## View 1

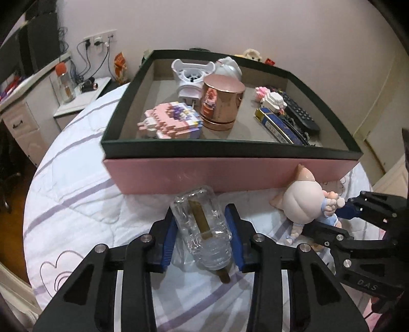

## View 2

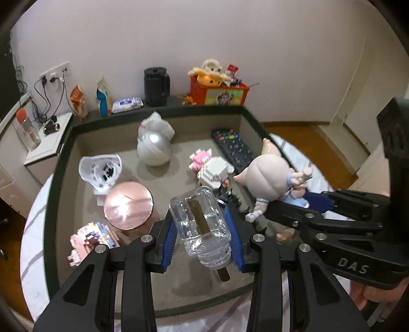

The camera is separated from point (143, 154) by 18.3 cm.
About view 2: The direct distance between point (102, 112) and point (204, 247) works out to 94.3 cm.
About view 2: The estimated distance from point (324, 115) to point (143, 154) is 282.0 cm.
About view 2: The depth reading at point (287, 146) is 28.2 cm.
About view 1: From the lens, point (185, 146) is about 8.9 cm away.
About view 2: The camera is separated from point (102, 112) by 74.0 cm.
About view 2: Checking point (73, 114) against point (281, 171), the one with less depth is point (281, 171).
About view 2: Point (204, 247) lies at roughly 8.3 cm from the camera.
